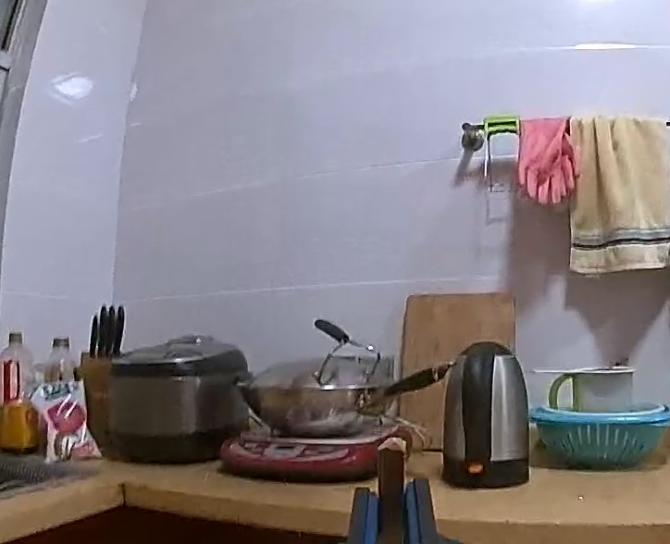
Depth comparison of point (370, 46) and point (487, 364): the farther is point (370, 46).
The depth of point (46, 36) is 1.5 m.
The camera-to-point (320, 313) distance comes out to 1.4 m.
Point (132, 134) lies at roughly 1.8 m from the camera.
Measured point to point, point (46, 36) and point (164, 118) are 0.5 m apart.
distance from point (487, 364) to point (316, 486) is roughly 0.3 m
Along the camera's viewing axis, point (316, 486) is 0.9 m out.
